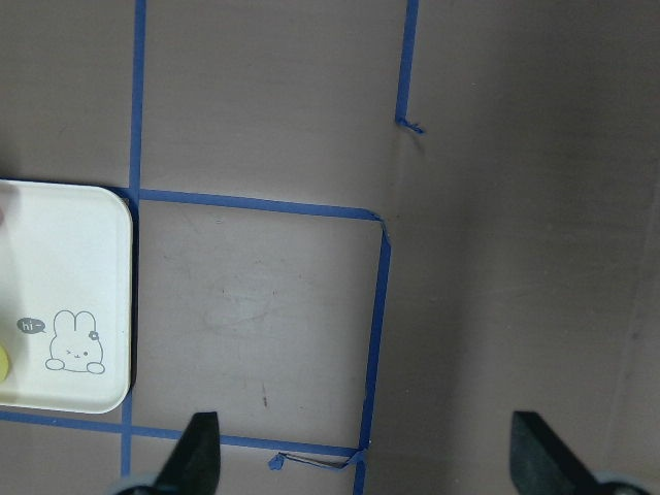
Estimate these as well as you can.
The spot at pixel (x=363, y=386) sits 472 mm from the camera.
The segment joining the spot at pixel (x=195, y=287) and the spot at pixel (x=141, y=37) has a length of 233 mm.
The depth of the spot at pixel (x=195, y=287) is 462 mm.
Judging by eye, the spot at pixel (x=73, y=258) is 460 mm from the camera.
Measured from the camera, the spot at pixel (x=391, y=455) is 481 mm away.
The straight-line distance between the spot at pixel (x=391, y=455) and the spot at pixel (x=363, y=386) is 78 mm.
Measured point to point, the spot at pixel (x=73, y=258) and the spot at pixel (x=604, y=106) are 512 mm apart.
